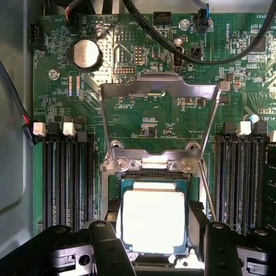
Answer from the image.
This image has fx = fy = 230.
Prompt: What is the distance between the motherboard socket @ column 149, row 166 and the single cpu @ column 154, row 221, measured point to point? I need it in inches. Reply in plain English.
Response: Roughly 1.5 in.

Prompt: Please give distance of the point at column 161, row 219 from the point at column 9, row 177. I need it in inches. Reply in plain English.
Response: Just about 4.0 in.

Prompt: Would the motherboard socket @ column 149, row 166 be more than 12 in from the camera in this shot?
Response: No.

